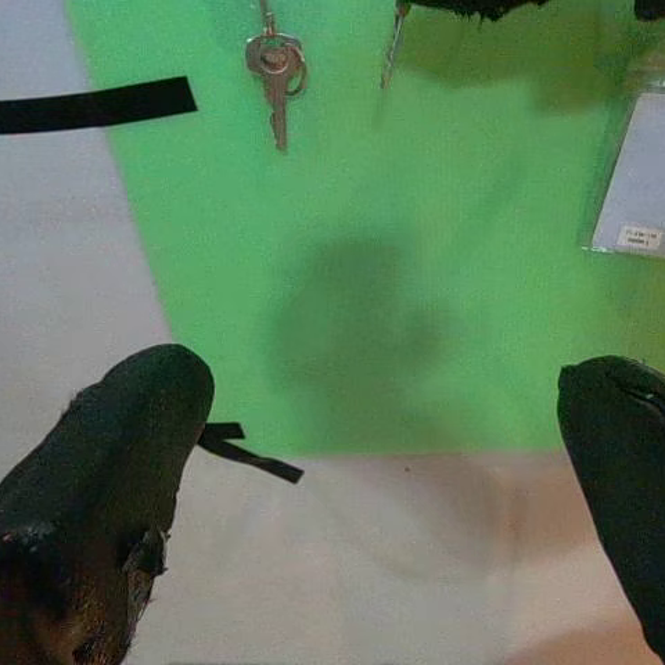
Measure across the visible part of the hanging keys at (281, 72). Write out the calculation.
Real size ≈ 2.2 cm
Edges: (259, 80), (305, 64)
Size in pixels = √((305 - 259)² + (80 - 64)²) = 49 px
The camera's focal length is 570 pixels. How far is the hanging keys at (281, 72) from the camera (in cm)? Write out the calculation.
Depth = focal length · real size / size in pixels = 570 · 2.2 / 49 = 25.6 cm
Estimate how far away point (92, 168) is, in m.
0.291
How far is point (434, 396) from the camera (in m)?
0.365
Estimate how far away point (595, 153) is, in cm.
26.8
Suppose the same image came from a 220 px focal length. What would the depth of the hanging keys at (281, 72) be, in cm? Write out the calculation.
Depth = focal length · real size / size in pixels = 220 · 2.2 / 49 = 9.9 cm
